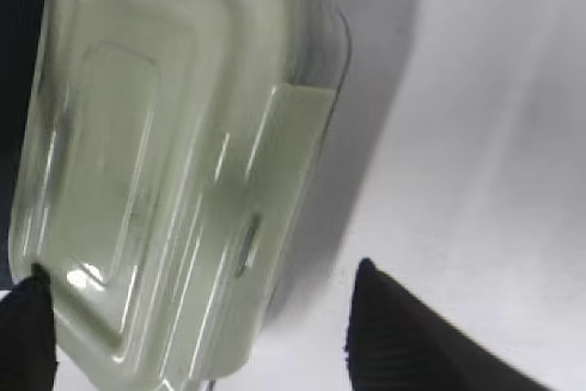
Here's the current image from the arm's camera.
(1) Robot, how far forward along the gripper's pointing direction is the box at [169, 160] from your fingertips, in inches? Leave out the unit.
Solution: 1.8
